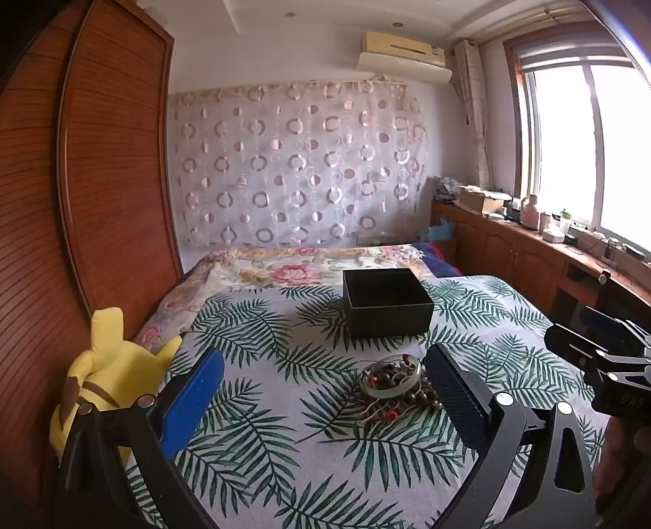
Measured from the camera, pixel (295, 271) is 1.306 metres away.
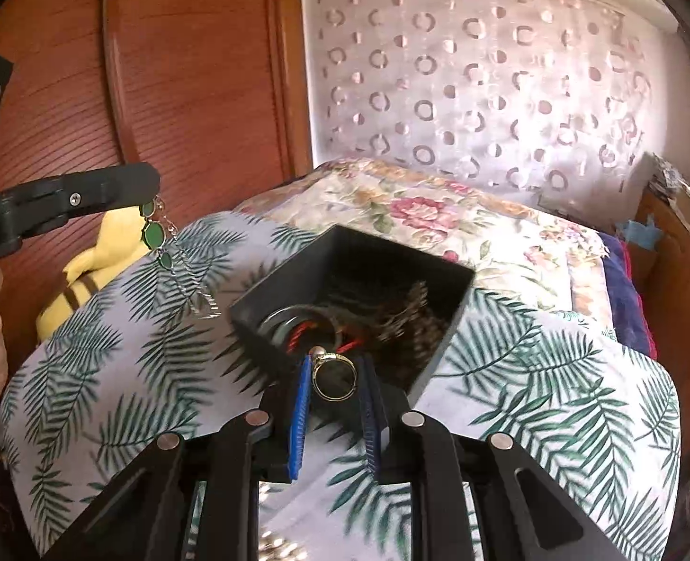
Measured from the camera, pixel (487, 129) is 1.514 metres away.
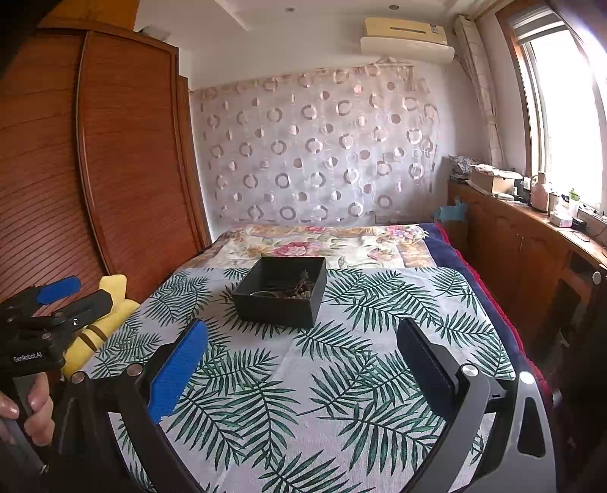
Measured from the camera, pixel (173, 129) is 1.102 metres away.
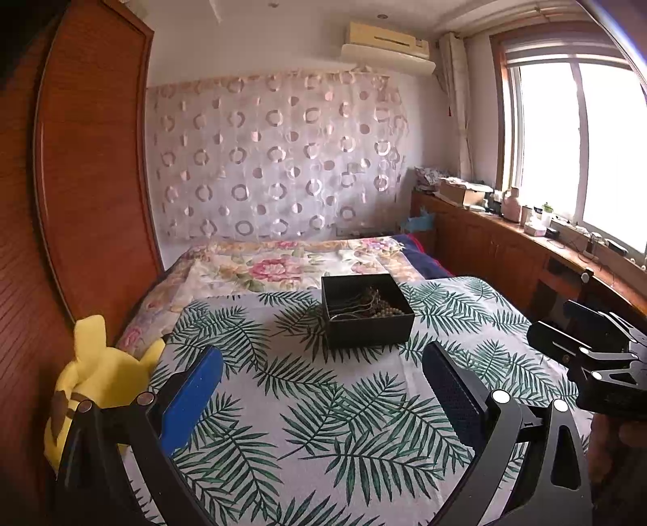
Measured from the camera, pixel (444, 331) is 0.384 metres away.
